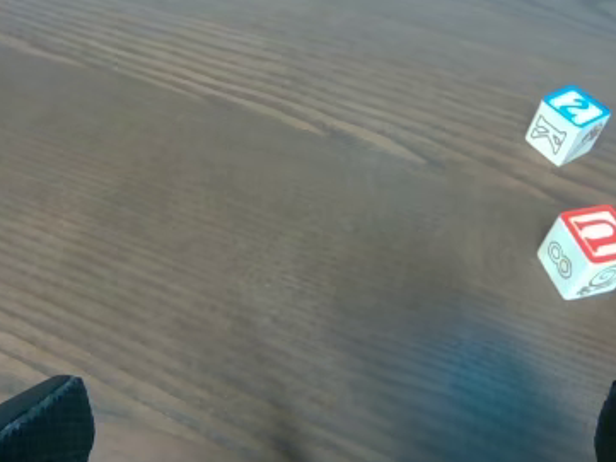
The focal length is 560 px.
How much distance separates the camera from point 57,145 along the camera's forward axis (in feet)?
1.00

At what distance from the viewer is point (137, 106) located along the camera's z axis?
32.8 cm

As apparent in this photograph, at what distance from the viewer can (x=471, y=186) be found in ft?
0.99

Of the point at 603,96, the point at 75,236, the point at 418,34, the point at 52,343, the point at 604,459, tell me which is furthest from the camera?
the point at 418,34

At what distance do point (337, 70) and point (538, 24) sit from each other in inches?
7.02

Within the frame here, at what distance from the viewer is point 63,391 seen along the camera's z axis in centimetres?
9.1

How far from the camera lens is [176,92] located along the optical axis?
33.8 cm

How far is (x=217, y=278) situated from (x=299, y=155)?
9.0cm

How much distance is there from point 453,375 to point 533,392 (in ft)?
0.11

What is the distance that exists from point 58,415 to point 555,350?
0.21 meters

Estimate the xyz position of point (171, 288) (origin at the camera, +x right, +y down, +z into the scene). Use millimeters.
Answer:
(-60, 26, 252)

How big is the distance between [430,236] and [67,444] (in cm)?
21.4

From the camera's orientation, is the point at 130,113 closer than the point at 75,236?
No

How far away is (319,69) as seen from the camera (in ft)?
1.19

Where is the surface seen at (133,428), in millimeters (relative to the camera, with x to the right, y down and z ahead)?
(-65, 74, 213)

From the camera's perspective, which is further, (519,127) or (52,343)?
(519,127)

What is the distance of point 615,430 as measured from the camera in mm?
88

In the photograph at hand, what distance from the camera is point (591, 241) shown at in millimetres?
242

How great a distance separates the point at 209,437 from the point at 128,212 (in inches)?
4.75

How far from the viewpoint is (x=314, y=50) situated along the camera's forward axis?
376 mm

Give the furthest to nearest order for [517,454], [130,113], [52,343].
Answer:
[130,113]
[52,343]
[517,454]

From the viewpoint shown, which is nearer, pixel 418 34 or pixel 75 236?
pixel 75 236

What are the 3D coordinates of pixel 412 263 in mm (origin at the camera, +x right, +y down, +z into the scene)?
(51, 16, 267)
